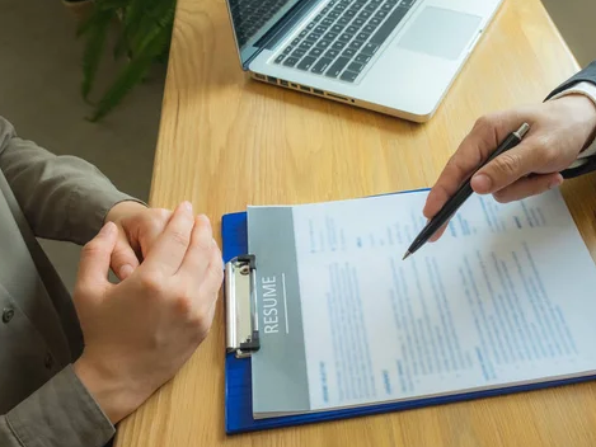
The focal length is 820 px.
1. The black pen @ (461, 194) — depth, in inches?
Approx. 24.6 in.
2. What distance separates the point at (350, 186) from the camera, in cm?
Approx. 70.0 cm.
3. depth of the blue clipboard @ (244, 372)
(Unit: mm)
Approx. 585 mm.
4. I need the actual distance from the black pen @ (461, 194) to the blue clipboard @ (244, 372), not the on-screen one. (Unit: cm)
Approx. 21.1 cm.
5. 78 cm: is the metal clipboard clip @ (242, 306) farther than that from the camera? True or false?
False.
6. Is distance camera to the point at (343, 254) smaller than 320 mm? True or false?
False.
